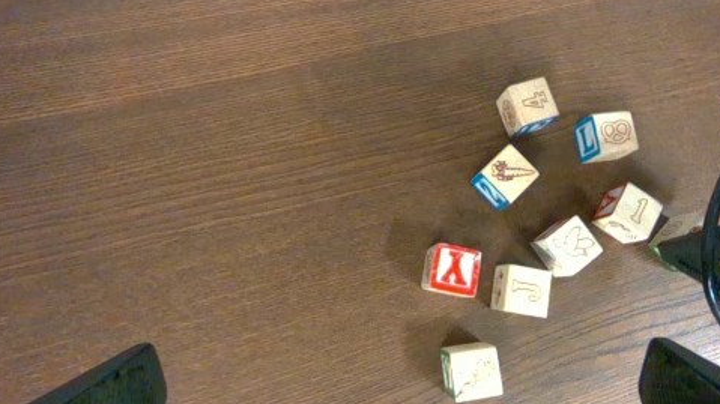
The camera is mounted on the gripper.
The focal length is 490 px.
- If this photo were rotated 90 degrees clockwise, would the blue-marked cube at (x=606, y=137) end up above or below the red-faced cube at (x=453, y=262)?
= below
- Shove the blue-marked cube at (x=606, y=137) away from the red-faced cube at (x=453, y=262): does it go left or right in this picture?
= right
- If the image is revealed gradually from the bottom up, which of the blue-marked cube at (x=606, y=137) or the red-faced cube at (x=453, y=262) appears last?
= the blue-marked cube
